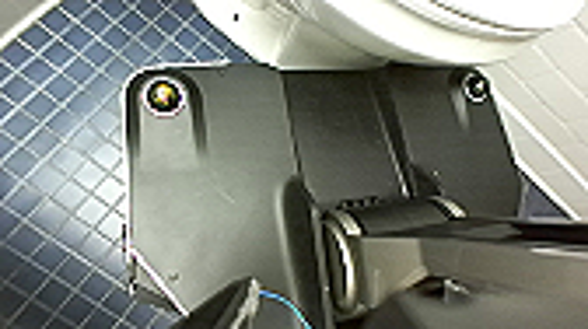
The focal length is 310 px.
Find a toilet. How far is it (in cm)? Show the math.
Pixel: (306, 33)
Opposite edges: (229, 35), (537, 35)
Size in the image = 537 - 229 = 308 px
Actual size: about 59.1 cm
Depth = focal length * actual size / size in the image = 310 * 59.1 / 308 = 59.5 cm
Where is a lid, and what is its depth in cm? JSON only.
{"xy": [512, 15], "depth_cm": 37.5}
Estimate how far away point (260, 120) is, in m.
0.455
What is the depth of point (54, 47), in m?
0.654
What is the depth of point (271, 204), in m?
0.423
